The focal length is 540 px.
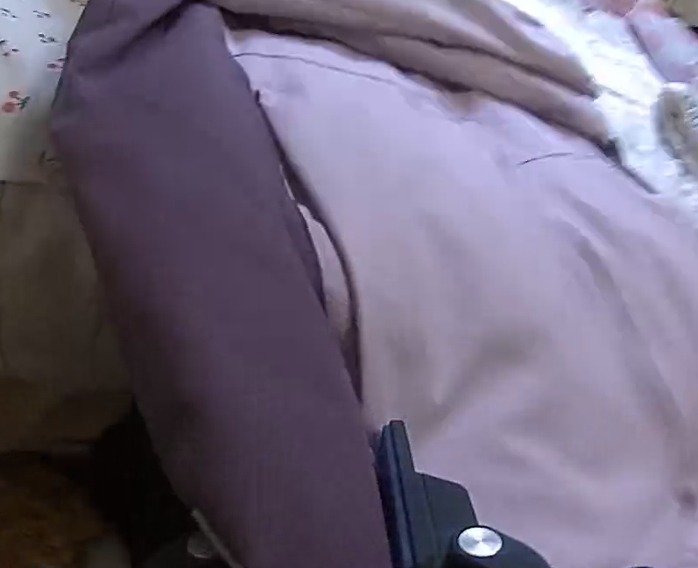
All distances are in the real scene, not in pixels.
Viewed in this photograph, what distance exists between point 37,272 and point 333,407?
194mm

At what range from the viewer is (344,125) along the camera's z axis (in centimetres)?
21.0

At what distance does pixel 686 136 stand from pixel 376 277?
900mm

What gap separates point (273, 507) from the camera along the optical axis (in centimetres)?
7.8

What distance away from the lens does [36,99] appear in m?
0.219

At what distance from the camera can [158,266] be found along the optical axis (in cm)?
11.9

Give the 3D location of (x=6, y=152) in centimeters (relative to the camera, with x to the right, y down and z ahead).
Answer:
(-15.5, -6.1, 20.6)

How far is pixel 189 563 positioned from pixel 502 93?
43.0 centimetres

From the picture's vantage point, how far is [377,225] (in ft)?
0.550

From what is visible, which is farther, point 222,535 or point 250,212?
point 250,212

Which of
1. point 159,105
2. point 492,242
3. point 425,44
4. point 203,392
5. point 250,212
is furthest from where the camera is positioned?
point 425,44

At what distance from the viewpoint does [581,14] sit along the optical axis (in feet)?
3.481

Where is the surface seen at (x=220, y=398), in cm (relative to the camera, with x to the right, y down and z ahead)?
(-2.3, 2.1, 9.5)

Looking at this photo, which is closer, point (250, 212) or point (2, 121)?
point (250, 212)

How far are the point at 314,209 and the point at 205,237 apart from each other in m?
0.045

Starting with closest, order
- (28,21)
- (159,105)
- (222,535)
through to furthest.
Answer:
(222,535) < (159,105) < (28,21)

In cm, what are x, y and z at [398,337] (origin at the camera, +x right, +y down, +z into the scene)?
(1.4, 1.4, 14.7)

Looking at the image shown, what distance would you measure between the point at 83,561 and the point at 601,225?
0.507 m

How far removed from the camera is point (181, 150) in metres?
0.150

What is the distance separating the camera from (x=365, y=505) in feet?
0.266

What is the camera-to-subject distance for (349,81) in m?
0.258

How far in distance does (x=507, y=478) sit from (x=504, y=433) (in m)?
0.014

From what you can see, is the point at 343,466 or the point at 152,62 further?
the point at 152,62
